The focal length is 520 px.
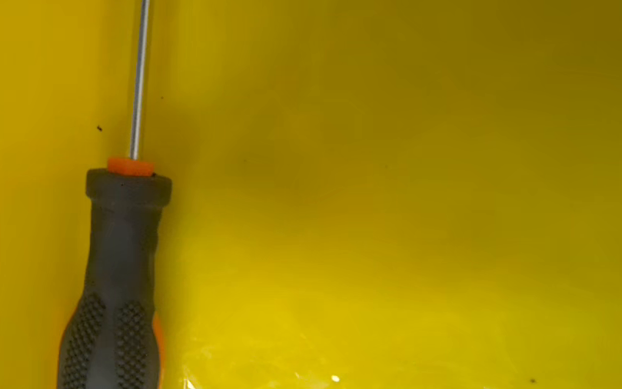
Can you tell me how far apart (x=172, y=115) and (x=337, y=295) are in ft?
0.217

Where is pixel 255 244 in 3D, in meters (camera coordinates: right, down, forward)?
(-0.017, 0.013, 0.153)

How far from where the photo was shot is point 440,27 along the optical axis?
143mm

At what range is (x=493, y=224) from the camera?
5.95 inches

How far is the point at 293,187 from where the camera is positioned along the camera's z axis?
0.149 meters

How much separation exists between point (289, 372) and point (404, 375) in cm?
3.1

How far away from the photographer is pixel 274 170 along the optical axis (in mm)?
149

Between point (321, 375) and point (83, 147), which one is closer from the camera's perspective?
point (83, 147)

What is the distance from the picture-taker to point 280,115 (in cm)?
14.6

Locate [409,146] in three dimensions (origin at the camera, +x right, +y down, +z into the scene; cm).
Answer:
(2.4, -1.2, 14.8)

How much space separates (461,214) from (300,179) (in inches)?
1.62

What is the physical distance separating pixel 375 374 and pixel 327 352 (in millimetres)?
13

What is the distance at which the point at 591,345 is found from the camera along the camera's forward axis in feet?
0.498

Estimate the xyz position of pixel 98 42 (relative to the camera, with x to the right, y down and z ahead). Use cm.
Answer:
(-6.0, -4.0, 13.5)

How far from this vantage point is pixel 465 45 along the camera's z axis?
0.144 meters

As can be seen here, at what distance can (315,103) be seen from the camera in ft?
0.477

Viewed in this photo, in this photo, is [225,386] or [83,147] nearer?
[83,147]

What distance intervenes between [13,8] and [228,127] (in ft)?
0.214

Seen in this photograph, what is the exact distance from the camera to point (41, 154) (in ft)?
0.403
